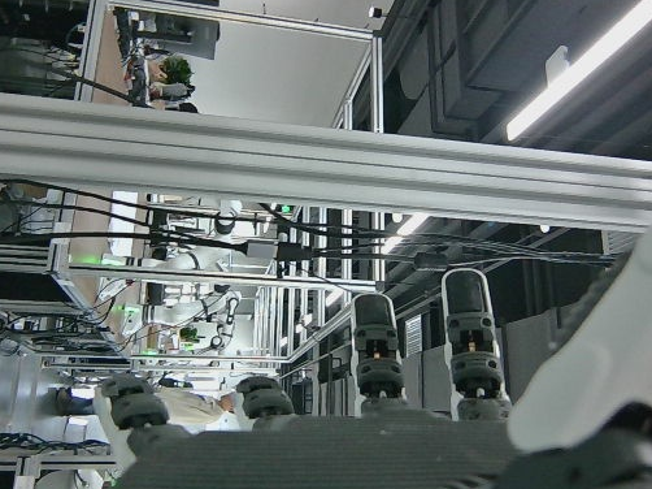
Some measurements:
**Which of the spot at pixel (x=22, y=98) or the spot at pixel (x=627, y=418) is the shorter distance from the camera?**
the spot at pixel (x=627, y=418)

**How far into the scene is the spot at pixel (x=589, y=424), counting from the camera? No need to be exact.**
about 11 centimeters

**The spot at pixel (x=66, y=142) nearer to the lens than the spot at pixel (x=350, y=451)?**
no

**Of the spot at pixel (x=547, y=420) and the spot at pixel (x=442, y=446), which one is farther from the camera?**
the spot at pixel (x=442, y=446)

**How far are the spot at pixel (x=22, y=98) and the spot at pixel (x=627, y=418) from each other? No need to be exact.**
about 50 centimeters

